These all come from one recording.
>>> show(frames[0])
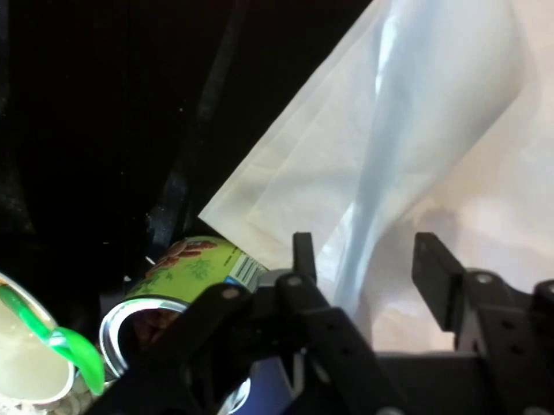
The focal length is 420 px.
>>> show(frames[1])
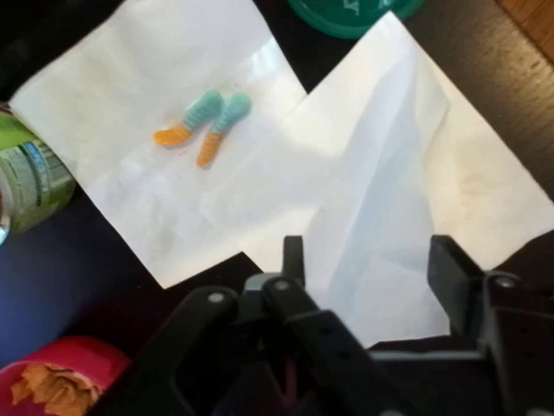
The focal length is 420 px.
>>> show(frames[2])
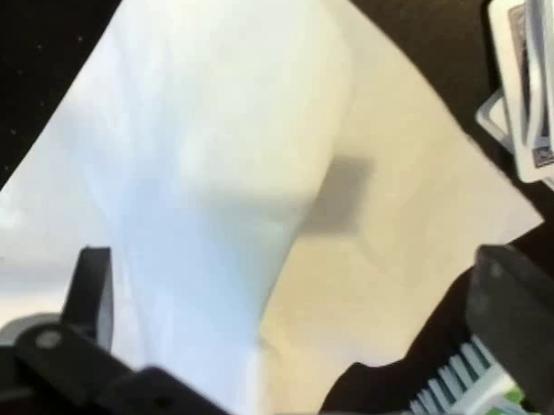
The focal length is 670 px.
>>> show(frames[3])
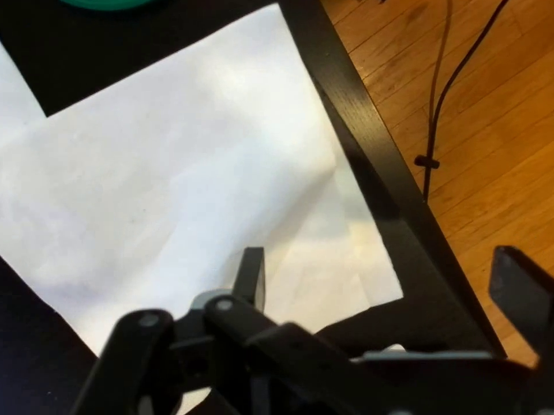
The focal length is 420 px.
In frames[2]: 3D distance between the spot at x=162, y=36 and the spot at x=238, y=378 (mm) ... 129
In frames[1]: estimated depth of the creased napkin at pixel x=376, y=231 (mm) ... 275
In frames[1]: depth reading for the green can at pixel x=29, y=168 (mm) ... 261
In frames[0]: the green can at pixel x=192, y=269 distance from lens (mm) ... 232
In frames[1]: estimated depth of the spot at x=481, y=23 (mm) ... 225
